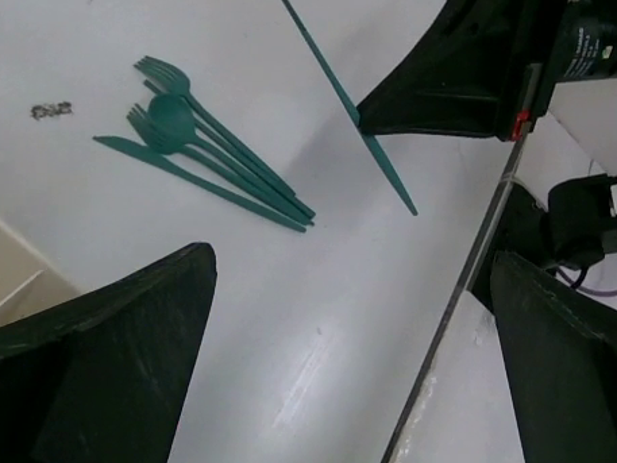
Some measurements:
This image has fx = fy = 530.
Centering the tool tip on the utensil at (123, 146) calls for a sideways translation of 192 mm to the left.
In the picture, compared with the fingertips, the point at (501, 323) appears lower.
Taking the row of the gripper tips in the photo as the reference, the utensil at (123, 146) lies above it.
